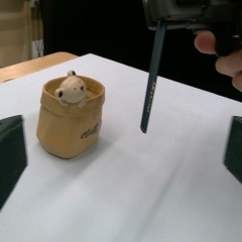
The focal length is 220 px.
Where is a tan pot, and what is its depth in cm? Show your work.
Pixel: (72, 118)
Edges: (40, 110), (101, 119)
Apparent size = √((101 − 40)² + (119 − 110)²) = 62 px
Real size ≈ 7.3 cm
Depth = focal length × real size / apparent size = 220 × 7.3 / 62 = 25.9 cm
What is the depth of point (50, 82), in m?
0.265
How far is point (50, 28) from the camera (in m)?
1.463
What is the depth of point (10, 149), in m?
0.083
